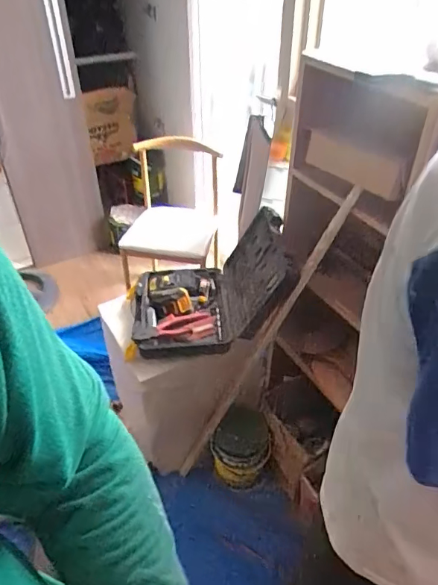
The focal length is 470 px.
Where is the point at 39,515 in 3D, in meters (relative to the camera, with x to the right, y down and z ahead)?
(-0.140, 0.174, 0.363)

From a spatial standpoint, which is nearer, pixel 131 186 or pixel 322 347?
pixel 322 347

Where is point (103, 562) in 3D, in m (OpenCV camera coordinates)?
(-0.088, 0.206, 0.355)

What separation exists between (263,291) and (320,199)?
287 mm

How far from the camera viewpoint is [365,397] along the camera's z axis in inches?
21.87

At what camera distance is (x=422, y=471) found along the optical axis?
364 mm

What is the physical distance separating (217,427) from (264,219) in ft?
2.22

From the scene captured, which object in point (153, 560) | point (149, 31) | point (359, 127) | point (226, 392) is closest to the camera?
point (153, 560)

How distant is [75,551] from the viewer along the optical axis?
14.07 inches

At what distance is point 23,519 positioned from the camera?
0.36 metres

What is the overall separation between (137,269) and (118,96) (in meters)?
0.94

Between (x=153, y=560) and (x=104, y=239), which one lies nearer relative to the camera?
(x=153, y=560)

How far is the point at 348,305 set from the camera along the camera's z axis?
122.5 cm

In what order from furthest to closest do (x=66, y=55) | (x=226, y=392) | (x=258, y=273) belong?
(x=66, y=55) > (x=226, y=392) > (x=258, y=273)

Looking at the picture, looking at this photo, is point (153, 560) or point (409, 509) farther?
point (409, 509)

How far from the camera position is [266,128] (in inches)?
72.12

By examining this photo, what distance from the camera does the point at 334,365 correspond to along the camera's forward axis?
1.36m

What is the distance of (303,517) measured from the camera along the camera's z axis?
4.658ft

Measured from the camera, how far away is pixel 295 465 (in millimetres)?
1433

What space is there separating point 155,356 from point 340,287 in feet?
1.72

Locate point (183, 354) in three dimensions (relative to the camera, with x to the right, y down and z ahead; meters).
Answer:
(-0.095, 0.166, 1.255)

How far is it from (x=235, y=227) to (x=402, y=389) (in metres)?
1.84

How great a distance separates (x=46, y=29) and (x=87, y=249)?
101.4cm
